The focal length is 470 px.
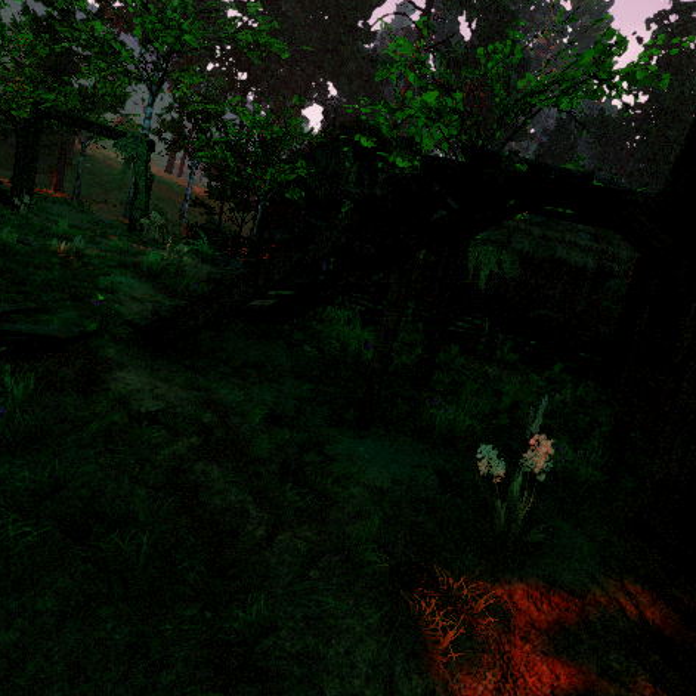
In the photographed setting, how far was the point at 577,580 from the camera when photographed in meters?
2.50

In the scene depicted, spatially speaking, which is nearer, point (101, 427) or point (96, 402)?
point (101, 427)

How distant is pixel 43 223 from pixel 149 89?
14466mm

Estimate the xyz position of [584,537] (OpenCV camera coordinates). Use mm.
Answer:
(1508, 1199, 2927)

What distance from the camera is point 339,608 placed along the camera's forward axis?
211 centimetres

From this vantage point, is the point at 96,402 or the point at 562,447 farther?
the point at 562,447

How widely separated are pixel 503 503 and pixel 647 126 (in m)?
63.6

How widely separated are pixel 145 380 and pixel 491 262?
18326 mm

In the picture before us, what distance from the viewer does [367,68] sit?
59.6 m

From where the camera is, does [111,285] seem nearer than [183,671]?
No

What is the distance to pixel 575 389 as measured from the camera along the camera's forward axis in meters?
6.78

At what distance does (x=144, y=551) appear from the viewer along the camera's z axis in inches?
85.9

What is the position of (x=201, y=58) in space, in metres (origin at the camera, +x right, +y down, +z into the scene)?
(-14.75, -29.66, 48.72)

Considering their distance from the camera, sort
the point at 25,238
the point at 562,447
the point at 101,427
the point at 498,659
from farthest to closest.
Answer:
1. the point at 25,238
2. the point at 562,447
3. the point at 101,427
4. the point at 498,659

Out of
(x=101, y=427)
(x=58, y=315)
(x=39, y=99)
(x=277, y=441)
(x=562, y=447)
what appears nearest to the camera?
(x=101, y=427)

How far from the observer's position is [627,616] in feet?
7.40

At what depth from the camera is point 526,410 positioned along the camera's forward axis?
5.17m

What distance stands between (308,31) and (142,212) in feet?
167

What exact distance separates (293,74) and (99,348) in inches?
2579

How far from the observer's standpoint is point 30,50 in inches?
619

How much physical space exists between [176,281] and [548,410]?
20.5 ft

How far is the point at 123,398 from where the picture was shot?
11.1 feet

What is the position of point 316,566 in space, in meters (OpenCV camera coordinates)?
(-0.14, 1.05, 2.34)
